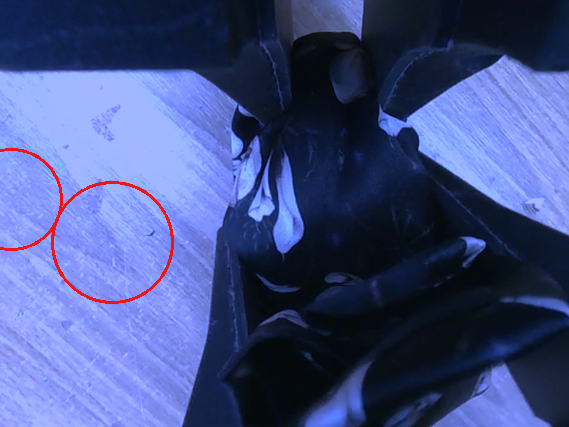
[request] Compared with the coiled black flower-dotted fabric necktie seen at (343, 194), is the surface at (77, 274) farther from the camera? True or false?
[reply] True
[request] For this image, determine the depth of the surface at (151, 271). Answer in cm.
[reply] 17.5 cm
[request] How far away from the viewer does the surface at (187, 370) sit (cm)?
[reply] 17.9 cm
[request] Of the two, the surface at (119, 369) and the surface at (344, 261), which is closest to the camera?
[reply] The surface at (344, 261)
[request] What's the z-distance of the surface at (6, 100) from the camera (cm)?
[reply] 16.9 cm
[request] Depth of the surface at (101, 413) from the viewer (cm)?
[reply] 17.9 cm
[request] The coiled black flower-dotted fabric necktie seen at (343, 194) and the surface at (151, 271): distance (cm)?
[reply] 10.9 cm
